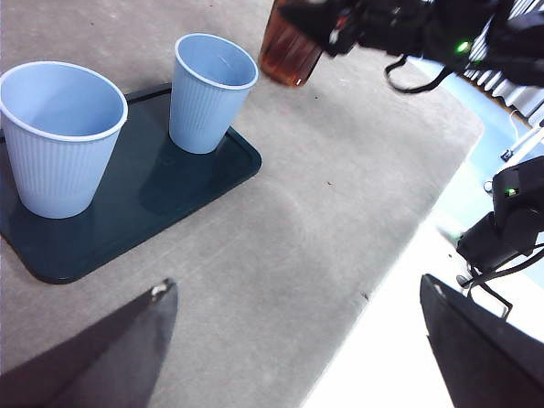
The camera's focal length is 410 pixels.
The tray at (155, 183) remains still. In the picture, must the cup travel down or up to get to it? down
Need to move the gripper away from the tray at (155, 183) — which way sideways should it go? right
gripper needs to line up with the cup — move left or right? left
Would the fingertips go beyond being level with the cup if the gripper moved 70 cm the way it points? yes
Would the fingertips end up beyond the tray at (155, 183) if the gripper moved forward exactly 60 cm? yes
